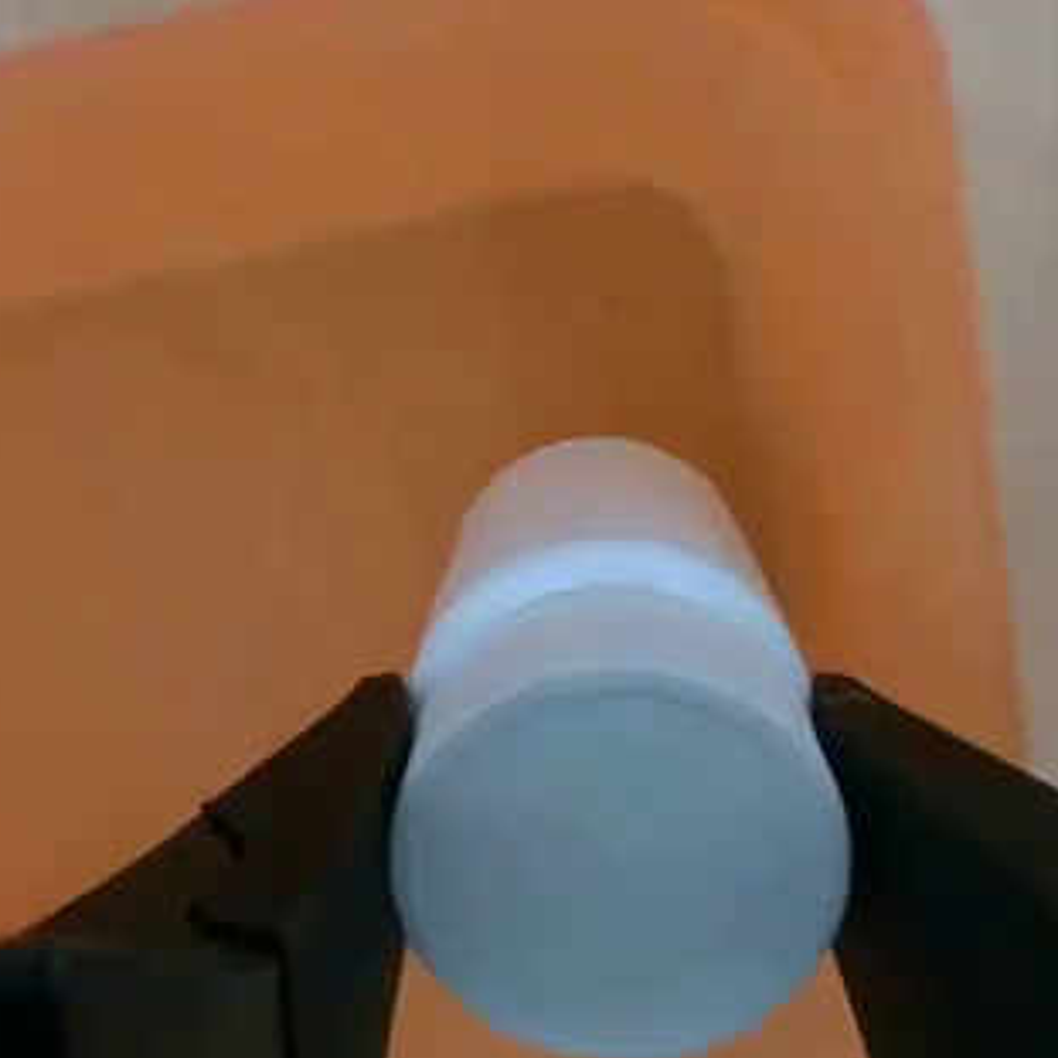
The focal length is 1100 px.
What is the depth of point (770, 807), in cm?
8.8
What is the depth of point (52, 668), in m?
0.17
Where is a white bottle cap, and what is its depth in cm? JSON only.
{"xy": [620, 852], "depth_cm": 9.0}
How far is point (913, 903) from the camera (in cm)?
7.7
